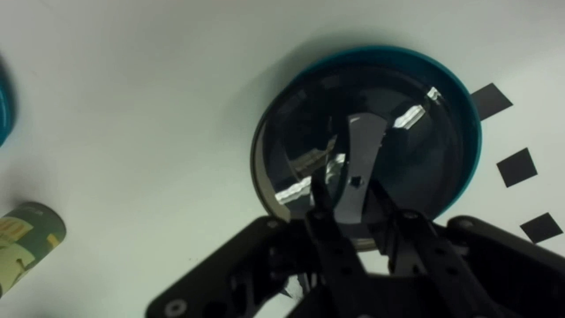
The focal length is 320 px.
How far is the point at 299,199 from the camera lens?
7.00 inches

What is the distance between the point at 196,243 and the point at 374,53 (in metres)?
0.187

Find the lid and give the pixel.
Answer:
(401, 160)

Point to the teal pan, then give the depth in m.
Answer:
(472,133), 0.175 m

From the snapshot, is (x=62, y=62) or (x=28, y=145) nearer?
(x=62, y=62)

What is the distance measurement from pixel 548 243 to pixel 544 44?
13.3 centimetres

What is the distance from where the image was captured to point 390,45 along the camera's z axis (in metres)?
0.170

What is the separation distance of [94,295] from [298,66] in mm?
277

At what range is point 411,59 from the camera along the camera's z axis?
0.160 m

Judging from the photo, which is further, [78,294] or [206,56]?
[78,294]

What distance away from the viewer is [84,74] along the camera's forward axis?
0.651 ft

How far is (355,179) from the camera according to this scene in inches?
6.21

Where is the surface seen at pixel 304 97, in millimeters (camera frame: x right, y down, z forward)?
(10, -31, 160)

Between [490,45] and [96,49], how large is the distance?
0.711 ft

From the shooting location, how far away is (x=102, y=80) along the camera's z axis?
0.199 m

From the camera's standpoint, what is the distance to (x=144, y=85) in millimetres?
197

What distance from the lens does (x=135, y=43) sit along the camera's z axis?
186 millimetres

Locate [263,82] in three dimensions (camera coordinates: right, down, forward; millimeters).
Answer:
(-12, -44, 188)

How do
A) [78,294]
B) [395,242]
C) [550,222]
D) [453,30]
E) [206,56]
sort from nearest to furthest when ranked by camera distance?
[395,242] → [453,30] → [206,56] → [550,222] → [78,294]
